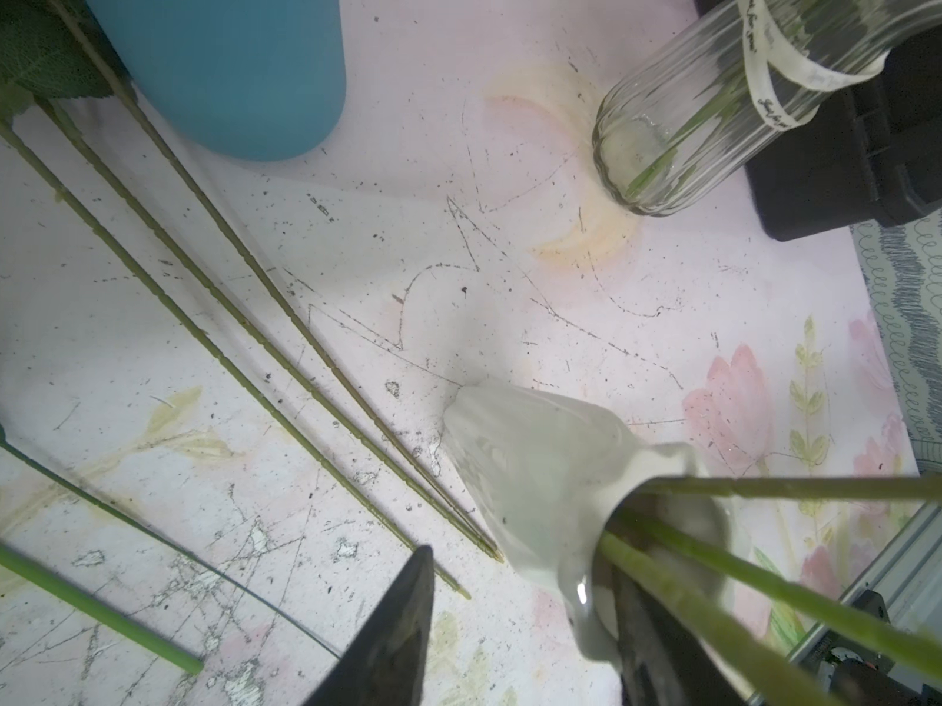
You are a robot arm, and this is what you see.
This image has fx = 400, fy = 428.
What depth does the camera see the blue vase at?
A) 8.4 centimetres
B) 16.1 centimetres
B
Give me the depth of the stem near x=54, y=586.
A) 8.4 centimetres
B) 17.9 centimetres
B
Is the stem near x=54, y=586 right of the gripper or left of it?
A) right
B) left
B
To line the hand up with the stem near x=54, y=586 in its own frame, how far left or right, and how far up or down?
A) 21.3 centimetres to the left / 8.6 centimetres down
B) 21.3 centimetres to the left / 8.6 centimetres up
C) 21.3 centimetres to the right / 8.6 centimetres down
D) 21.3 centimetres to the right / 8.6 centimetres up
A
